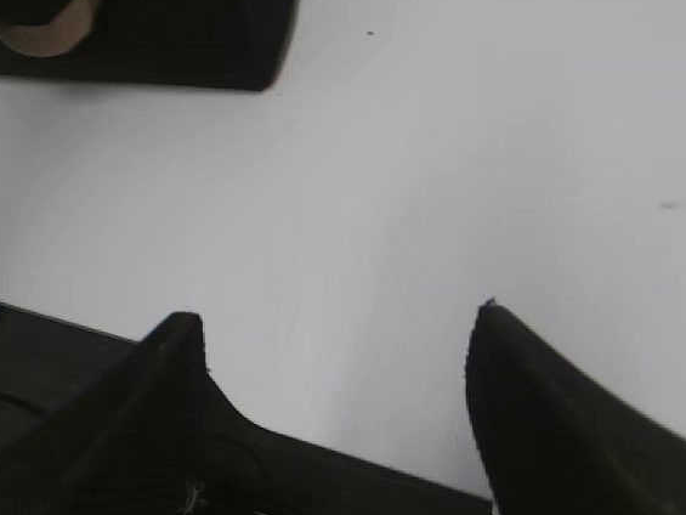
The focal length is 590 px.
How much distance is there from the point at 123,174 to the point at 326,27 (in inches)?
6.75

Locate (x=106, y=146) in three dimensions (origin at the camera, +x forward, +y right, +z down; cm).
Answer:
(39.7, -15.8, -7.4)

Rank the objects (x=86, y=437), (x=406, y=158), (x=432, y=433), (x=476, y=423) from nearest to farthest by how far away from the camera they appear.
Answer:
(x=86, y=437) → (x=476, y=423) → (x=432, y=433) → (x=406, y=158)

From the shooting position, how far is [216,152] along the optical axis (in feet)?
1.271

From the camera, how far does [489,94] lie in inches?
15.05

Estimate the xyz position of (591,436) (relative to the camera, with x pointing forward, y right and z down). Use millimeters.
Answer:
(76, 31, 22)

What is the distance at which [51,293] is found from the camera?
36.4cm

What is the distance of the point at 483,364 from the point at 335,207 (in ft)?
0.856

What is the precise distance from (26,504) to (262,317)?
28.4 cm

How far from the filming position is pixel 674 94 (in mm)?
369

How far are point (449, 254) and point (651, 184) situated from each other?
12.6cm

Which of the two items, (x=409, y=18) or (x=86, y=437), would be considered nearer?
(x=86, y=437)

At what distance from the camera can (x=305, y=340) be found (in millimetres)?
339

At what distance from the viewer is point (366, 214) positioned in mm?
362

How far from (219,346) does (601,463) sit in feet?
0.958

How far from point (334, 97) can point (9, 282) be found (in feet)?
0.769

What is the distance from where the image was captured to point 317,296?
0.347 m

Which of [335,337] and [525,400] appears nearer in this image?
[525,400]

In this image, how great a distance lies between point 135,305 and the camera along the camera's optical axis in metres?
0.356

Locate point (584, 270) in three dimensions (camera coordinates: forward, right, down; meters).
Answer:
(0.337, 0.136, 0.007)

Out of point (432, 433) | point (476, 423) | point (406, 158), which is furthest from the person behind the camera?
point (406, 158)

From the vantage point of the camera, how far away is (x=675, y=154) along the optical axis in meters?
0.356

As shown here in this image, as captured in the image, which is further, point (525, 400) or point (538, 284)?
point (538, 284)
